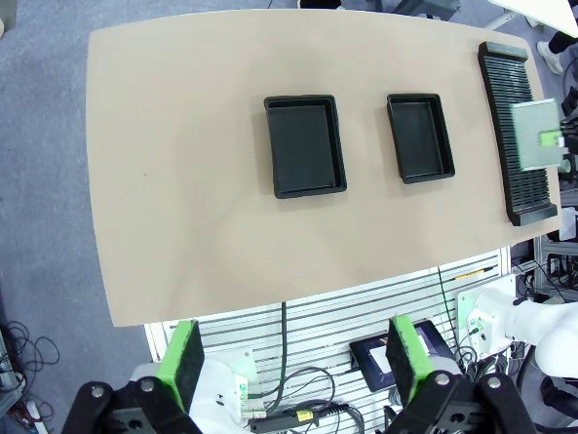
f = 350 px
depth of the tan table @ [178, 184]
Approximately 620 mm.
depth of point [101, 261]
Approximately 591 mm.
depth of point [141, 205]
Approximately 606 mm.
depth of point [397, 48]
Approximately 710 mm.
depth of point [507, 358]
Approximately 954 mm.
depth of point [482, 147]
Approximately 761 mm.
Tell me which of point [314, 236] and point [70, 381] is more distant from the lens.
Point [70, 381] is the farther one.
